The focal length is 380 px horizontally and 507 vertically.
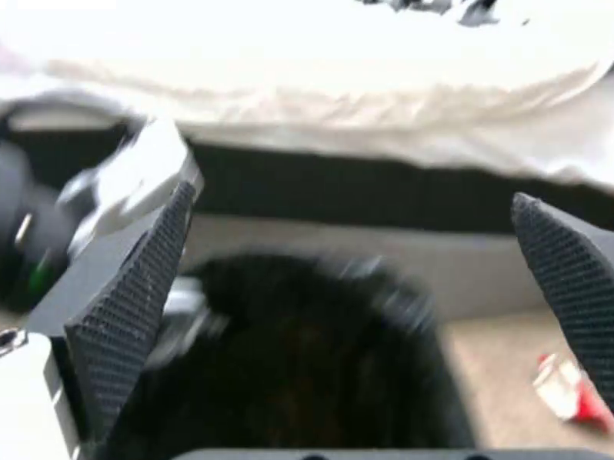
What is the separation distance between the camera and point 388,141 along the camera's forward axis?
2.460ft

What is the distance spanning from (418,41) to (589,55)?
0.42m

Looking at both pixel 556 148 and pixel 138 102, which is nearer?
pixel 138 102

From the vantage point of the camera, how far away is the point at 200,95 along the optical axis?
0.64m

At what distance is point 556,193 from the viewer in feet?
3.02

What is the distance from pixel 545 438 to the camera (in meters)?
0.68

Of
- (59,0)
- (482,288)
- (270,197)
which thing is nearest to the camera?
(59,0)

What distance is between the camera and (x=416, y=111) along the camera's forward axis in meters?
0.73

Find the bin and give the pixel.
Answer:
(295, 366)

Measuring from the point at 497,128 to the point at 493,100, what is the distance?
6.3cm

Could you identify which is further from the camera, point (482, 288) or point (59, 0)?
point (482, 288)

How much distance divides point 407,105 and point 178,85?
0.42 metres

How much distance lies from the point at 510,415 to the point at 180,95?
2.459 feet

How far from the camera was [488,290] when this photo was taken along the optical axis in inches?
37.30

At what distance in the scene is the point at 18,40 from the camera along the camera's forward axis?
0.56 meters

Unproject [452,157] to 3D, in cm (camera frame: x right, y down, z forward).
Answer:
(31.8, -12.0, 80.3)

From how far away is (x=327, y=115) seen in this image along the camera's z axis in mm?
690

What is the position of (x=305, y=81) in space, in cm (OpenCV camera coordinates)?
(-0.1, -19.9, 66.3)
